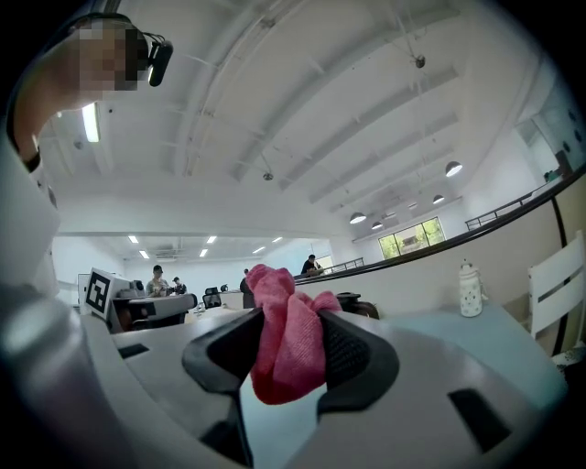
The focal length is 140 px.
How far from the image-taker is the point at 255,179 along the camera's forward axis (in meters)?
3.177

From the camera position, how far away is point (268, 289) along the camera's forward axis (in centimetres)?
10.9

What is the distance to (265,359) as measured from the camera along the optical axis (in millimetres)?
81

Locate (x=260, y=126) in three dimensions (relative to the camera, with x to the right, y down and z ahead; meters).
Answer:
(-0.570, -2.015, 2.048)

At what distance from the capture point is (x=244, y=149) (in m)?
2.430

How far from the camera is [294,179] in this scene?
11.981 ft

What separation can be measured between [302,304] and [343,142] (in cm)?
355.0

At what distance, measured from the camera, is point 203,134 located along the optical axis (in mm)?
1600

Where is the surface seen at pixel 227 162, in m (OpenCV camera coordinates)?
(-1.369, -1.620, 2.551)

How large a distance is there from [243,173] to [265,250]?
392.2 centimetres

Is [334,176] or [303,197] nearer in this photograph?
[334,176]

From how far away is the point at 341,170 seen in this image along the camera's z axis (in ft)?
12.390

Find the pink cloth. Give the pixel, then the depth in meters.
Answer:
(287, 341), 0.084 meters

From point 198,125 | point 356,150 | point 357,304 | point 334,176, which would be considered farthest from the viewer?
point 334,176

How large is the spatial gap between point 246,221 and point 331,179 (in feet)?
9.578

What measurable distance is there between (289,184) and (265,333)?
13.307 feet

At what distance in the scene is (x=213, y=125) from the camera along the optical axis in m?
1.667

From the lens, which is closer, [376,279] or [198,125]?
[376,279]
